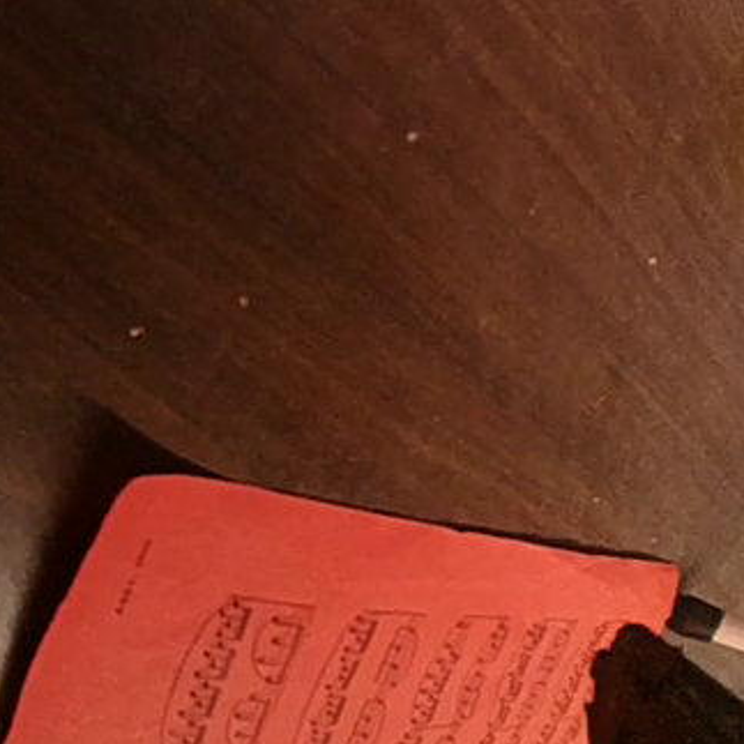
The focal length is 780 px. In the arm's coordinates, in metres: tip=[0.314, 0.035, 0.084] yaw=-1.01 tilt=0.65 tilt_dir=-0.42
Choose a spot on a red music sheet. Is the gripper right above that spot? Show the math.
Red music sheet: at (259, 648)
Where the gripper would land: (84, 506)
Offset right in the image ≈ 0.044 m
Offset up in the image ≈ -0.048 m
Image right, in the arm's axes = (cos(yaw), sin(yaw)) = (cos(-1.01), sin(-1.01)) = (0.532, -0.847)
Image up, in the arm's axes = (-sin(yaw), cos(yaw)) = (0.847, 0.532)
Move = offset right * image right + offset up * image up = 0.044 * (0.532, -0.847) + (-0.048) * (0.847, 0.532) = (-0.017, -0.063) m
New position = tip + move = (0.314, 0.035) + (-0.017, -0.063) = (0.297, -0.028) m
Distance to move = sqrt((-0.017)^2 + (-0.063)^2) = 0.065 m
Lined up (within 0.02 m)? 0.065 >= 0.02, so no
